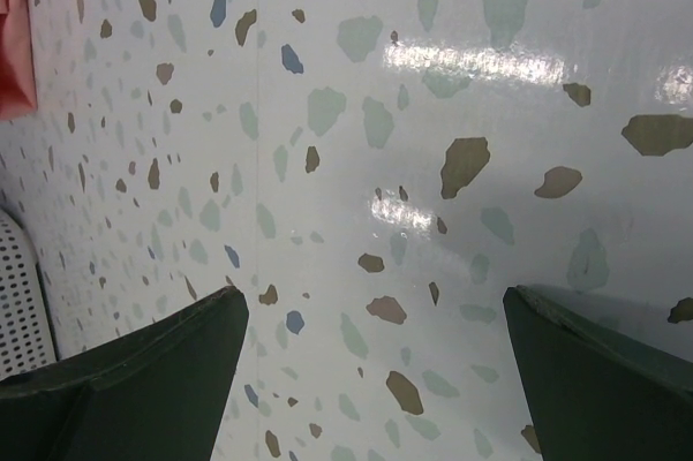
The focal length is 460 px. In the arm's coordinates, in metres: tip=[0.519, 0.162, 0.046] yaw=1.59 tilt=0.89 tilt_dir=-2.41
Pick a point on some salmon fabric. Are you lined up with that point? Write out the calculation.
Salmon fabric: pixel (24, 99)
Where the gripper would land if it went straight down: (425, 271)
Offset right in the picture ≈ -0.429 m
Offset up in the picture ≈ 0.078 m
Picture right, in the arm's axes = (cos(yaw), sin(yaw)) = (cos(1.59), sin(1.59)) = (-0.019, 1.000)
Picture up, in the arm's axes = (-sin(yaw), cos(yaw)) = (-1.000, -0.019)
Move = offset right × picture right + offset up × picture up = -0.429 × (-0.019, 1.000) + 0.078 × (-1.000, -0.019) = (-0.070, -0.430) m
New position = tip + move = (0.519, 0.162) + (-0.070, -0.430) = (0.449, -0.268) m
Distance to move = √((-0.070)² + (-0.430)²) = 0.436 m
Lined up (within 0.02 m)? 0.436 ≥ 0.02, so no
